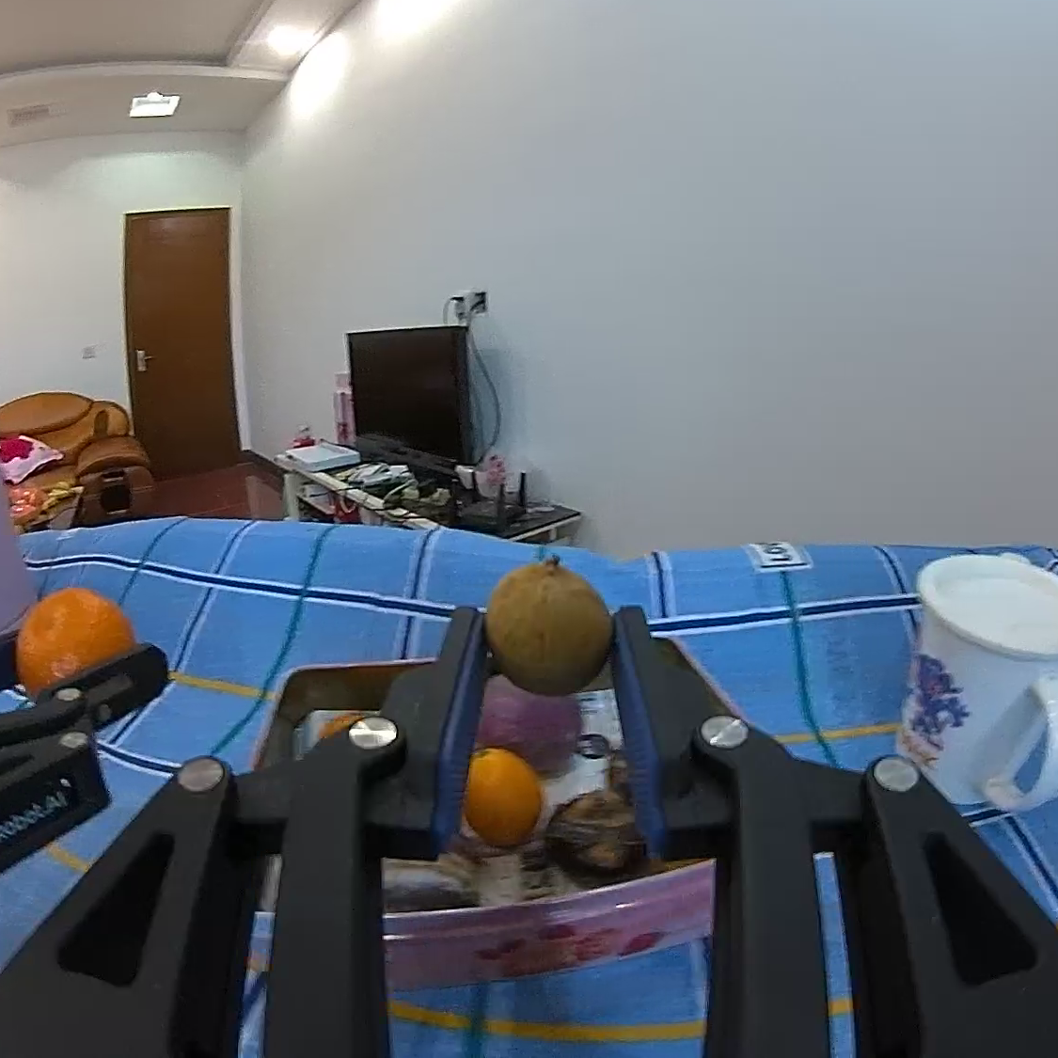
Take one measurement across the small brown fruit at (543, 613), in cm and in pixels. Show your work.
True size ≈ 2.7 cm
Opposite edges: (527, 565), (571, 692)
Apparent size = √((571 - 527)² + (692 - 565)²) = 134 px
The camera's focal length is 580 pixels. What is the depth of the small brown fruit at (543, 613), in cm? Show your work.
Distance = focal length · true size / apparent size = 580 · 2.7 / 134 = 11.7 cm
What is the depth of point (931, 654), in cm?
20.0
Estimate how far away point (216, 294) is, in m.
3.838
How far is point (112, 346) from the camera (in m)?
3.335
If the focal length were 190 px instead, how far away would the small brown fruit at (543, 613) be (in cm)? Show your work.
Distance = focal length · true size / apparent size = 190 · 2.7 / 134 = 3.8 cm
